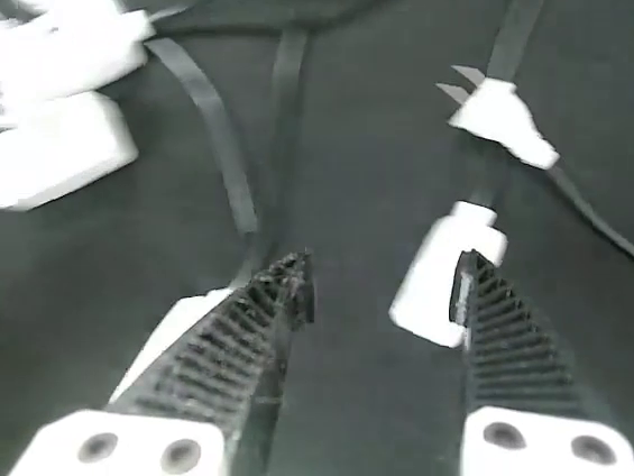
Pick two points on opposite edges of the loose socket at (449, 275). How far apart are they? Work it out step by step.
Physical span ≈ 6.0 cm
Opposite edges: (419, 335), (484, 207)
Span in the image = sqrt((484 - 419)^2 + (335 - 207)^2) = 144 px
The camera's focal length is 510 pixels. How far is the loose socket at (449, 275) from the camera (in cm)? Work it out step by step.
Depth = focal length * physical span / span in the image = 510 * 6.0 / 144 = 21.2 cm
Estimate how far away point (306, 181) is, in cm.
22.3
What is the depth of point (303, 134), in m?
0.224
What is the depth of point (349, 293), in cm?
22.0
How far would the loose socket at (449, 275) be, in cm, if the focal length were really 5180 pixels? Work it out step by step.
Depth = focal length * physical span / span in the image = 5180 * 6.0 / 144 = 215.8 cm
